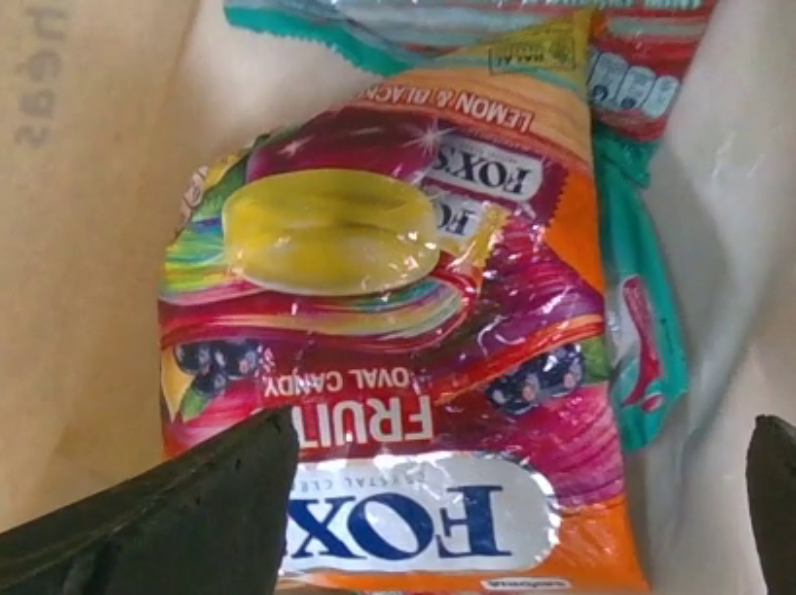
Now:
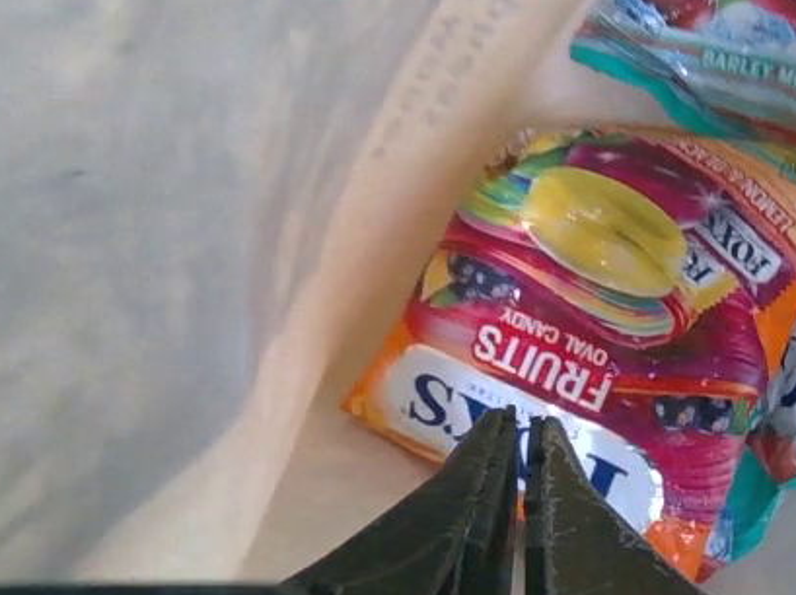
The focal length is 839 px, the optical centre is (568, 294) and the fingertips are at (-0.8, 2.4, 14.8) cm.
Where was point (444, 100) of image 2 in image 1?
[40, 111]
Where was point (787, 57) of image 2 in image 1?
out of view
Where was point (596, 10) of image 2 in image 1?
out of view
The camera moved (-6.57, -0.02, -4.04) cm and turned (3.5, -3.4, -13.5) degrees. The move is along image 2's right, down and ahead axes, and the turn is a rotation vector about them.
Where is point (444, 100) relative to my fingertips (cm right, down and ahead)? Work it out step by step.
In image 1: (40, 111)
Lens distortion: small
Corrected for the turn = (40, 111) rotated by (-3.5, 3.4, 13.5) degrees = (162, 62)
Disparity in x = 162 − 444 = -282 px
Pixels from centre = 162 − 568 = -406 px
Depth = (focal length × move right − pixels from centre × move ahead) / disparity = (839 × (-6.57) − (-406) × (-4.04)) / (-282) = (-5512.23 − 1640.24) / (-282) = -7152.47 / (-282) = 25.4 cm
Right of the camera = (x − centre x) × depth / focal length = (444 − 568) × 25.4 / 839 = -3.8 cm
Down from the camera = (y − centre y) × depth / focal length = (100 − 294) × 25.4 / 839 = -5.9 cm
Offset = (right, down, depth) − fingertips = (-3.8, -5.9, 25.4) − (-0.8, 2.4, 14.8) = (-3.0, -8.3, 10.6) cm
If I closed now, would that point be between the fingertips? no
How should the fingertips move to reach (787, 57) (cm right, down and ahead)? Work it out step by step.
In image 1: out of view, so can't triangulate
Depth ≈ 26.8 cm
Right of the camera = (x − centre x) × depth / focal length = (787 − 568) × 26.8 / 839 = 7.0 cm
Down from the camera = (y − centre y) × depth / focal length = (57 − 294) × 26.8 / 839 = -7.6 cm
Offset = (right, down, depth) − fingertips = (7.0, -7.6, 26.8) − (-0.8, 2.4, 14.8) = (7.8, -10.0, 12.0) cm
If I closed now, would that point be between the fingertips? no
